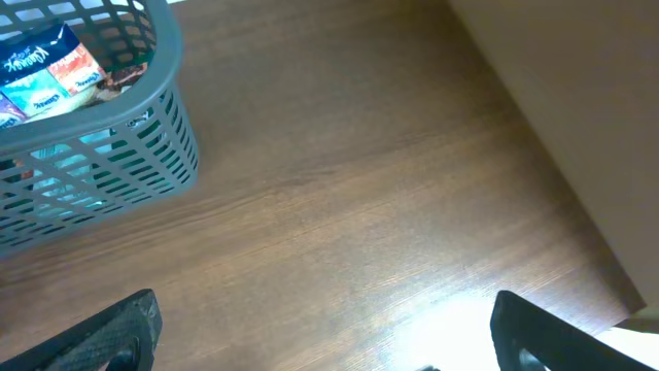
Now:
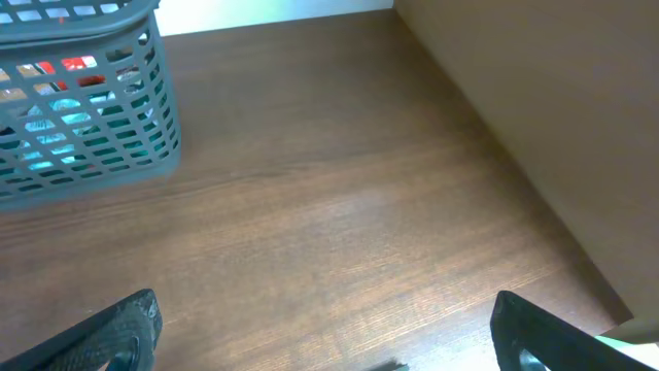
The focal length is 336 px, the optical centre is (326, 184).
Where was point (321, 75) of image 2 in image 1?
[338, 51]
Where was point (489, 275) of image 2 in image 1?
[517, 276]
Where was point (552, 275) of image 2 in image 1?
[575, 271]
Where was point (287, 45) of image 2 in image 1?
[295, 11]
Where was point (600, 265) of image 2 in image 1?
[622, 258]
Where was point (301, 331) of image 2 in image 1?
[344, 346]
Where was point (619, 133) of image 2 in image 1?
out of view
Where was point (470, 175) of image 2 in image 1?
[500, 167]
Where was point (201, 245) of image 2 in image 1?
[237, 268]
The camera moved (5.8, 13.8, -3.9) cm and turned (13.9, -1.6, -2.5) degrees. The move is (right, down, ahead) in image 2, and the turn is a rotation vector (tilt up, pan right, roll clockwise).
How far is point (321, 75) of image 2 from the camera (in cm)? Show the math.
Same point in image 1: (338, 51)
Lens distortion: small
Corrected for the turn = (338, 51) rotated by (-13.9, 1.6, 2.5) degrees = (350, 139)
Parallax in y = 139 − 75 = 64 px
Pixels from centre = 139 − 184 = -45 px
Depth = (focal length × move down − pixels from centre × move ahead) / parallax = (336 × 13.8 − (-45) × (-3.9)) / 64 = (4636.8 − 175.5) / 64 = 4461.3 / 64 = 69.7 cm
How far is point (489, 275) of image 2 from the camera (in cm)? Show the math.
Same point in image 1: (517, 276)
Lens distortion: small
Corrected for the turn = (517, 276) rotated by (-13.9, 1.6, 2.5) degrees = (545, 385)
Parallax in y = 385 − 275 = 110 px
Pixels from centre = 385 − 184 = 201 px
Depth = (focal length × move down − pixels from centre × move ahead) / parallax = (336 × 13.8 − 201 × (-3.9)) / 110 = (4636.8 − (-783.9)) / 110 = 5420.7 / 110 = 49.3 cm
